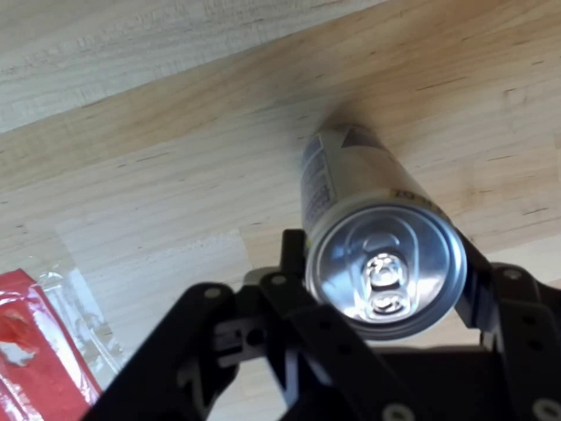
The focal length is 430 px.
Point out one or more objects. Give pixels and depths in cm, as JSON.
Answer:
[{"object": "can", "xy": [381, 230], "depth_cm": 13.8}, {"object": "worktop", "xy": [147, 193], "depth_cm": 27.0}]

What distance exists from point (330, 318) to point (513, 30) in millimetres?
217

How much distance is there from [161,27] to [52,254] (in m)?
0.163

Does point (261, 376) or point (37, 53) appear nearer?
point (37, 53)

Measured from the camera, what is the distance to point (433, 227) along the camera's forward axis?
13.6 centimetres

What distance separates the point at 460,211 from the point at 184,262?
0.599 ft

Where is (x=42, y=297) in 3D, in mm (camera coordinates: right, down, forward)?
(-164, 60, 299)

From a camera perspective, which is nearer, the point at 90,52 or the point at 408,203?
the point at 408,203

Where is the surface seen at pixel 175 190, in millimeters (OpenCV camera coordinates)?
(-66, -13, 269)

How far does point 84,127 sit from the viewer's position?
25.6cm

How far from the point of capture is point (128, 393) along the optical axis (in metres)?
0.083

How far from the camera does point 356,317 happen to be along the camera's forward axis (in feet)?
0.480

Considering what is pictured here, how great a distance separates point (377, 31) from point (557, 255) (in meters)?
0.188

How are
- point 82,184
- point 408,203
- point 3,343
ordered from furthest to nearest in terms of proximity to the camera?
point 3,343, point 82,184, point 408,203

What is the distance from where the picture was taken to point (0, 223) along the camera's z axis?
0.279 m

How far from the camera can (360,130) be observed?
241mm

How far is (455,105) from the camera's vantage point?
24.6cm

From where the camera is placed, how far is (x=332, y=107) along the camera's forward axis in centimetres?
24.9
